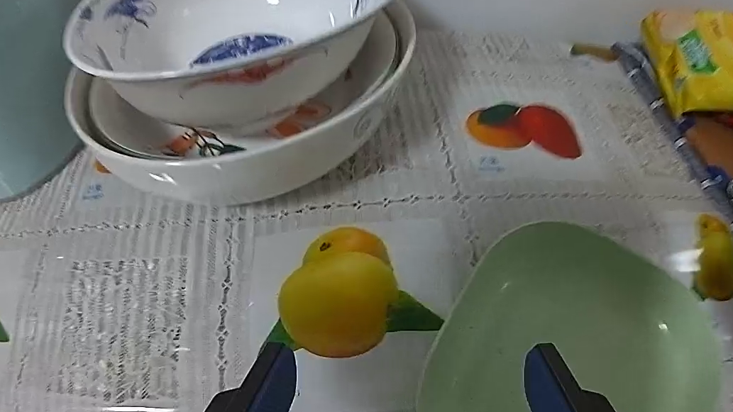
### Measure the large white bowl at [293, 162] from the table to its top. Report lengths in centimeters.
6.4 cm

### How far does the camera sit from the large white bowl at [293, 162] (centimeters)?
17.9 cm

